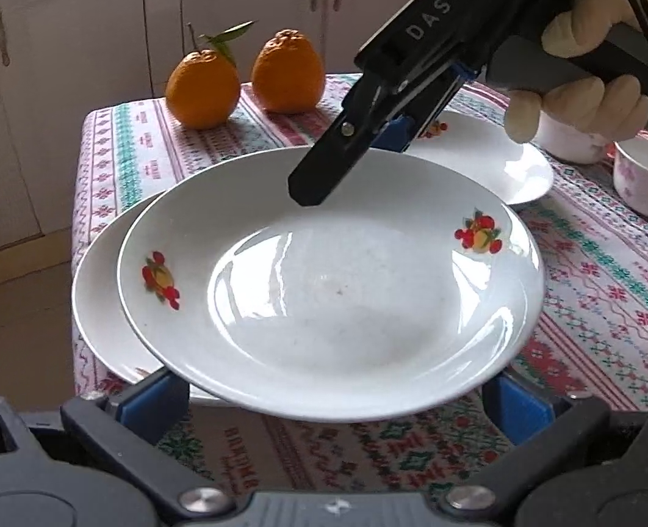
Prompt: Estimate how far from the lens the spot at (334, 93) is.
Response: 0.549m

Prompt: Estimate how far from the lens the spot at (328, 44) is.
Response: 1.142m

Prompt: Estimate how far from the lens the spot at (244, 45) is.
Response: 1.043m

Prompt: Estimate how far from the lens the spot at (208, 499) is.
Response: 0.062m

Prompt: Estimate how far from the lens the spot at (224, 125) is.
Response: 0.462m

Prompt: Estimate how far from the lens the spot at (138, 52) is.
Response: 0.925m

